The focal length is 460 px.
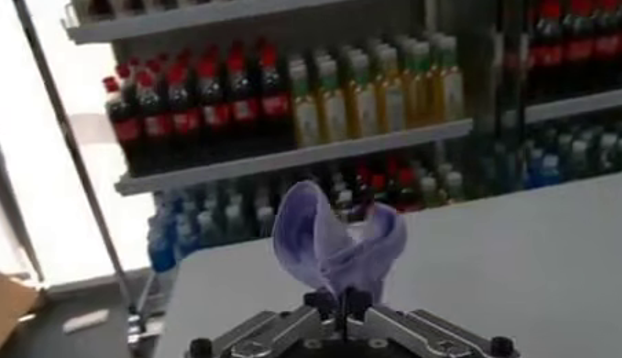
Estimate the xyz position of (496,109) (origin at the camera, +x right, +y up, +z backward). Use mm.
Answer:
(422, 158, -1037)

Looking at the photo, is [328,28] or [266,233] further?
[328,28]

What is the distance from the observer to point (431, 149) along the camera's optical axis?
53.38 inches

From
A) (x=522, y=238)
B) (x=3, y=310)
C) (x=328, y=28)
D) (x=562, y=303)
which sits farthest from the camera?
(x=3, y=310)

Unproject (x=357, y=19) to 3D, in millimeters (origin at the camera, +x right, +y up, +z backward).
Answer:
(134, 460, -1327)

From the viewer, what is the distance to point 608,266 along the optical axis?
0.463 m

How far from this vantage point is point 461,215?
594 millimetres

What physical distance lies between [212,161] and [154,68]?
0.289m

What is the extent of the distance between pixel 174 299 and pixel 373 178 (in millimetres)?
726

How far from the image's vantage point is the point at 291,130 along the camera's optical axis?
111.7cm

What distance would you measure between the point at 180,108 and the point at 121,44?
0.403 m

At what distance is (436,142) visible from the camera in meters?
1.359

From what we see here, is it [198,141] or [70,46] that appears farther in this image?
[70,46]

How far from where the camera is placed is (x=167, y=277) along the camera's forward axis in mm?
1169

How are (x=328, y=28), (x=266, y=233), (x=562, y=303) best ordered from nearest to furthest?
(x=562, y=303) < (x=266, y=233) < (x=328, y=28)

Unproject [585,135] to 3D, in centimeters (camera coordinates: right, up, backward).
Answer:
(75.7, 11.9, -125.1)

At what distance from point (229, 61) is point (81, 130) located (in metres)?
0.628

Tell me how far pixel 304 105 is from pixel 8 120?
48.23 inches

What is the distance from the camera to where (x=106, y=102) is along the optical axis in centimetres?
105.4

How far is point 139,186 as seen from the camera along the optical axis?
109.3cm

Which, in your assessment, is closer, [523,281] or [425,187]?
[523,281]

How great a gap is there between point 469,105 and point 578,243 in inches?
25.90

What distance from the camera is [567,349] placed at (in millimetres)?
379
